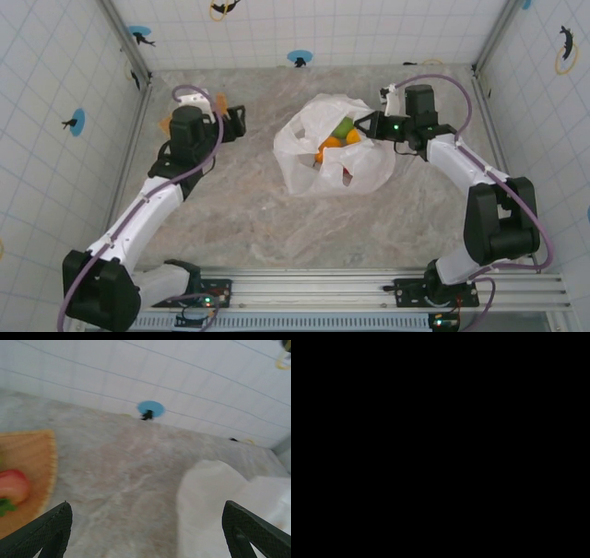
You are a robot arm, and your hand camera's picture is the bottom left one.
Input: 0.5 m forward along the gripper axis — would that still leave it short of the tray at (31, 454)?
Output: nope
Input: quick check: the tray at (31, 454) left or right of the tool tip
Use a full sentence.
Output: Compared with the jaws, the tray at (31, 454) is off to the left.
